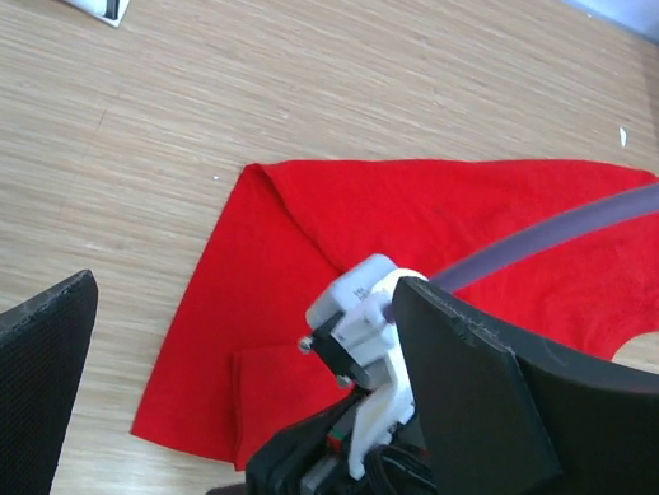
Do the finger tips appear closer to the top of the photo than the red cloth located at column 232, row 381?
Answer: yes
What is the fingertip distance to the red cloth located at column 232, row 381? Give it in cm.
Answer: 25.2
